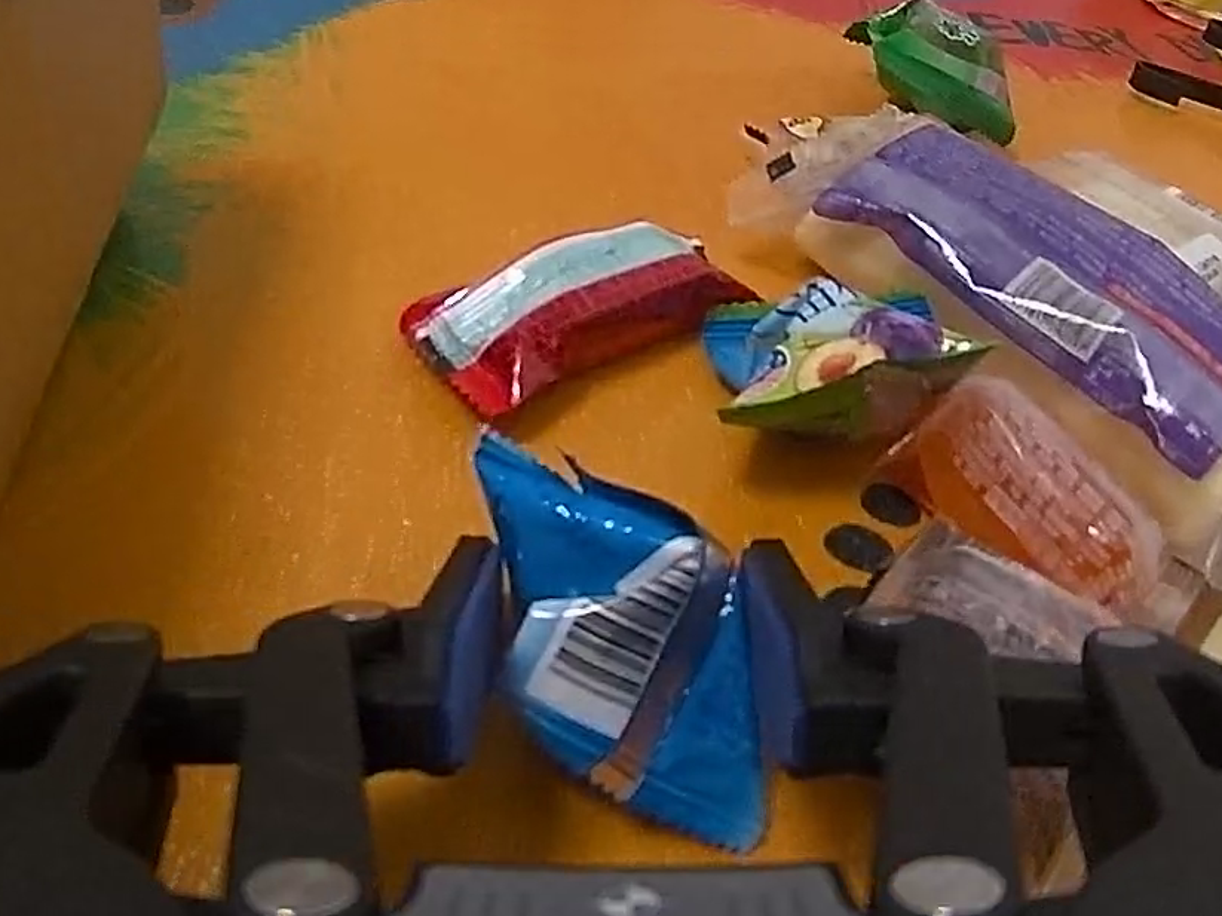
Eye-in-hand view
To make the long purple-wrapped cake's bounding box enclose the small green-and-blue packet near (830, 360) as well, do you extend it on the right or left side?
left
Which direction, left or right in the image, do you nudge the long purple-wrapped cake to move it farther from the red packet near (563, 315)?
right
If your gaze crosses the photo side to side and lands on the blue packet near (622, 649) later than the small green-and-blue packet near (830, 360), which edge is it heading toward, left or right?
left
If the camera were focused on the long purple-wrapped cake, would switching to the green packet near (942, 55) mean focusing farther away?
yes
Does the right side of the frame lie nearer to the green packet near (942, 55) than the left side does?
yes
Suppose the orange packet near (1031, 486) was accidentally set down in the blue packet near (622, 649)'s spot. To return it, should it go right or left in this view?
right
